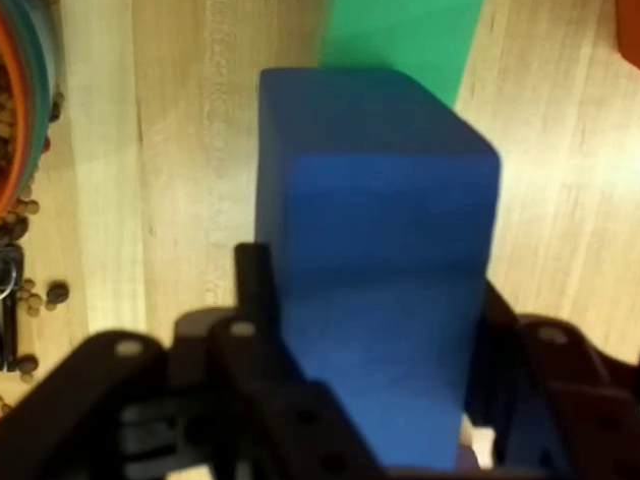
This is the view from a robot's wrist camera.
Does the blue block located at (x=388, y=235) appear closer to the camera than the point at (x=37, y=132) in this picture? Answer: Yes.
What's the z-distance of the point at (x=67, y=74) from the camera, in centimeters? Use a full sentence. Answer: The point at (x=67, y=74) sits 27.0cm from the camera.
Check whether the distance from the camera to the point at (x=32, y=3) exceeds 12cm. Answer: Yes.
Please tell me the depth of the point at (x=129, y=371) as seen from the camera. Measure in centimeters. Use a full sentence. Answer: The point at (x=129, y=371) is at a depth of 10.8cm.
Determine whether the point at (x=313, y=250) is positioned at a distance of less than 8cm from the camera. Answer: No.
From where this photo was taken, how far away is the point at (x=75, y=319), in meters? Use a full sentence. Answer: The estimated depth of the point at (x=75, y=319) from the camera is 0.324m.
